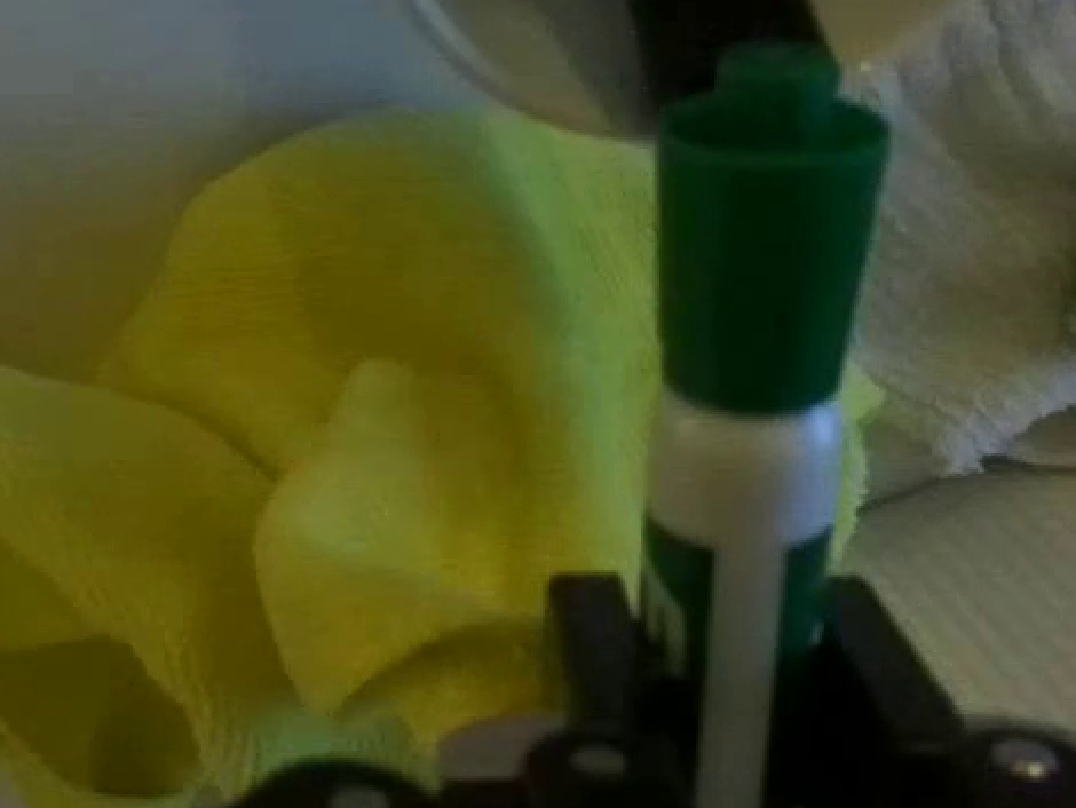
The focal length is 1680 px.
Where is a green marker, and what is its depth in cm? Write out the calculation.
Position in the image: (774, 152)
Endpoints: (651, 461), (837, 487)
Size in the image = √((837 − 651)² + (487 − 461)²) = 188 px
Physical size ≈ 1.5 cm
Distance = focal length × physical size / size in the image = 1680 × 1.5 / 188 = 13.4 cm
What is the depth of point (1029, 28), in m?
0.315
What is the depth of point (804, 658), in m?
0.150
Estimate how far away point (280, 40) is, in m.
0.272
